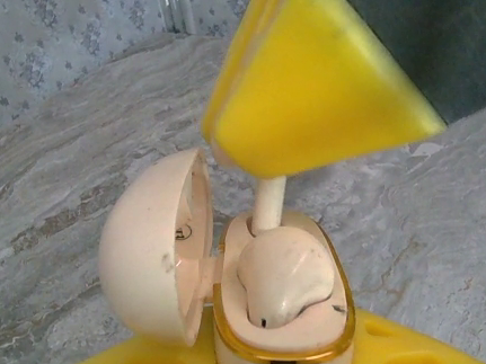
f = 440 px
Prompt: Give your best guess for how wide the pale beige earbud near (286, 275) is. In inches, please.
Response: about 0.6 inches

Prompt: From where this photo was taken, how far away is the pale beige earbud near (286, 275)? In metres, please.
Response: about 0.068 metres

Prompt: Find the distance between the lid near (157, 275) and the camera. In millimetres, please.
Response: about 64 millimetres

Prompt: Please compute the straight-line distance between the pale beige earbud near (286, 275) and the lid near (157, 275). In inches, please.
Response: about 0.8 inches

